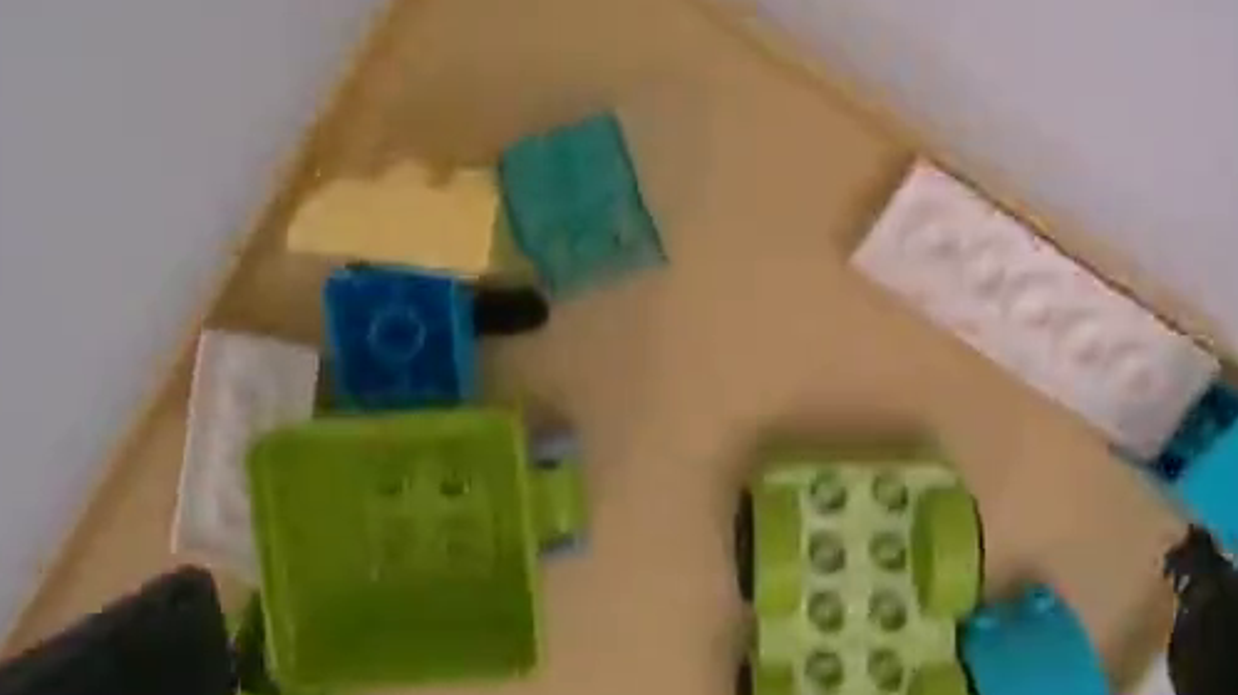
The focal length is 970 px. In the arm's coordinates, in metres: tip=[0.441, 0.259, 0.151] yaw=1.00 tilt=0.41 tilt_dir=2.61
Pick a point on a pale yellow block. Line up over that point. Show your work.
Pale yellow block: pixel (420, 217)
Spot straight below the gripper: (713, 361)
Offset right in the picture ≈ -0.069 m
Offset up in the picture ≈ 0.040 m
Picture right, in the arm's axes = (cos(yaw), sin(yaw)) = (cos(1.00), sin(1.00)) = (0.540, 0.841)
Picture up, in the arm's axes = (-sin(yaw), cos(yaw)) = (-0.841, 0.540)
Move = offset right × picture right + offset up × picture up = -0.069 × (0.540, 0.841) + 0.040 × (-0.841, 0.540) = (-0.071, -0.036) m
Goal = tip + move = (0.441, 0.259) + (-0.071, -0.036) = (0.370, 0.223) m
Length of the move = √((-0.071)² + (-0.036)²) = 0.080 m
Lined up before the move (within 0.02 m)? 0.080 ≥ 0.02, so no
